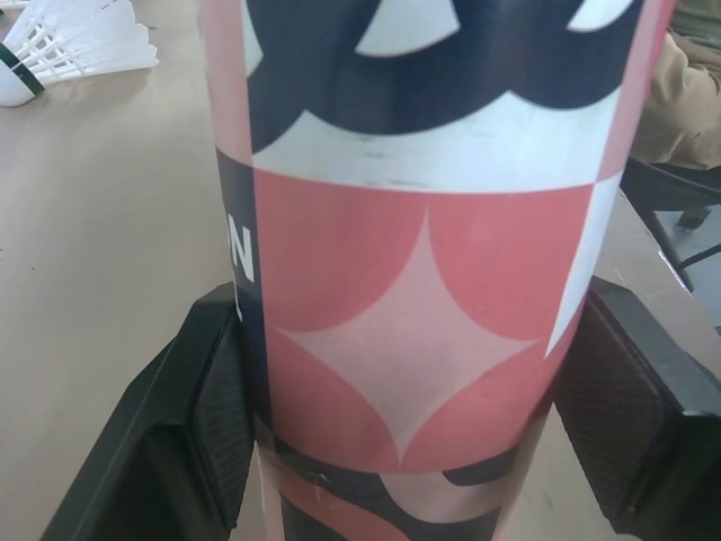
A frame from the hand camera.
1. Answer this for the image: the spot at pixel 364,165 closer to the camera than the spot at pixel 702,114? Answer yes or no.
yes
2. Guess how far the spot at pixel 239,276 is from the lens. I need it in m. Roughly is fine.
0.06 m
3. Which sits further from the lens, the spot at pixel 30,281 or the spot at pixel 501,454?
the spot at pixel 30,281
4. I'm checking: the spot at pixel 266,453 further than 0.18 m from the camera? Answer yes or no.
no
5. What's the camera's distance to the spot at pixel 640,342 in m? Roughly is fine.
0.06 m
